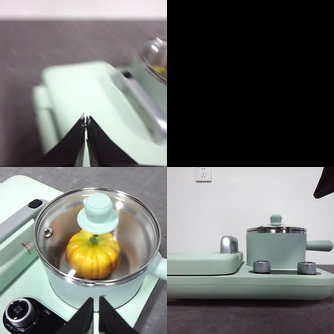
Seen from the camera, pixel 161,184 lies at a depth of 534 mm.
The picture puts pixel 73,187 at a depth of 535 mm.
The distance from the camera to pixel 149,178 comes out to 553 mm.
Pixel 107,306 sits 104 mm from the camera.
For pixel 61,208 versus pixel 161,280, closer to the camera is pixel 61,208.
The Euclidean distance from pixel 164,169 to pixel 61,208 measures 447 mm.
